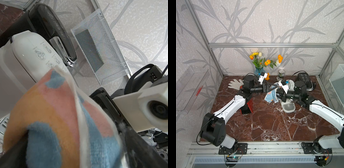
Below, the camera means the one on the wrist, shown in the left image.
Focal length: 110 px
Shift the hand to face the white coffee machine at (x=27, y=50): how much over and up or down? Jog 0.090 m left and 0.037 m up.
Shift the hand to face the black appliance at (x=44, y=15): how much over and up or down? Jog 0.101 m left and 0.085 m up.
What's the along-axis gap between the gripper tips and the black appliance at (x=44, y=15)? 0.273 m along the approach axis.
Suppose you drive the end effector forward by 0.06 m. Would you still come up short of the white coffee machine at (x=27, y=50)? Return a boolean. true
